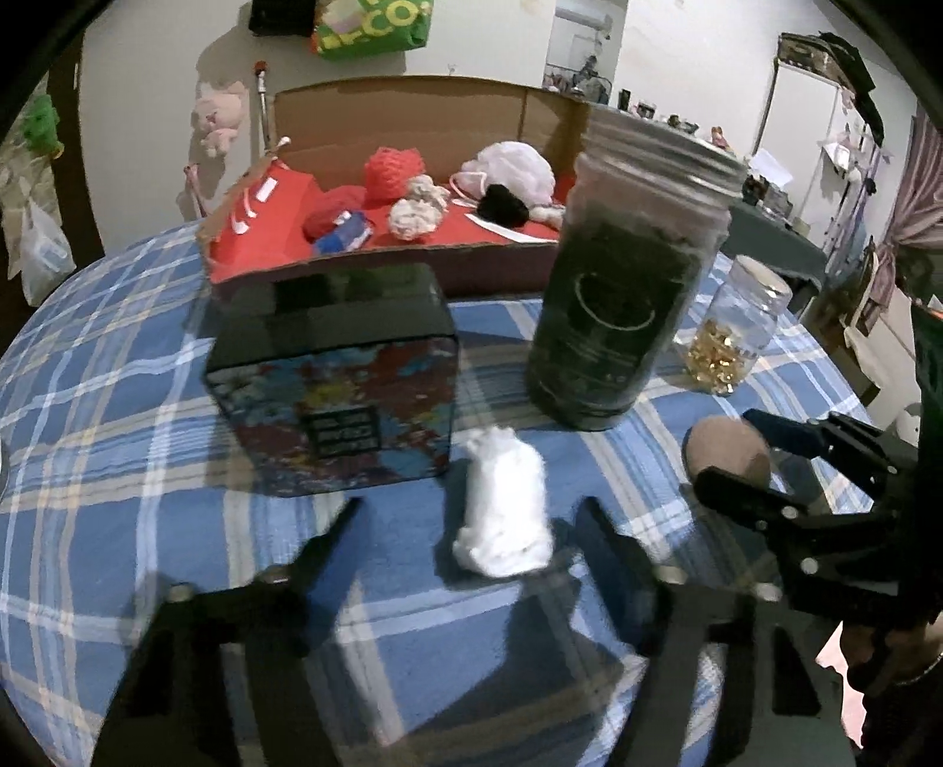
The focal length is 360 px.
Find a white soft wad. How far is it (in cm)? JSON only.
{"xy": [503, 501], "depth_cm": 10.9}
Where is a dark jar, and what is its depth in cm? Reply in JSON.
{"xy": [625, 284], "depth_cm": 10.5}
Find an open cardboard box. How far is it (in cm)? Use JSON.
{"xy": [413, 118], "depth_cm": 30.0}
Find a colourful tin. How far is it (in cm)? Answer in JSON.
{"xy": [335, 378], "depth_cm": 8.7}
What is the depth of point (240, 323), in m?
0.084
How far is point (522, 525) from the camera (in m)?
0.105
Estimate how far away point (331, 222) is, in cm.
23.0
